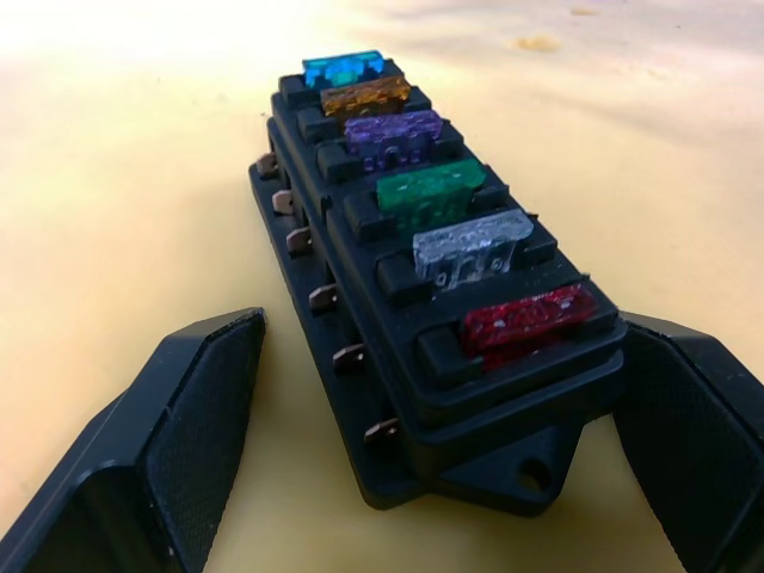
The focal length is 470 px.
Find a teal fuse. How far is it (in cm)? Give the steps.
Position in the image: (351, 68)
Opposite edges: (305, 75), (383, 64)
Size in the image = sqrt((383 - 305)**2 + (75 - 64)**2) = 79 px
Actual size ~ 2.0 cm
Depth = focal length * actual size / size in the image = 470 * 2.0 / 79 = 11.9 cm
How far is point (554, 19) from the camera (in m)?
0.21
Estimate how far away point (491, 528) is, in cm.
8.3
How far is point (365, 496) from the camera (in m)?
0.08
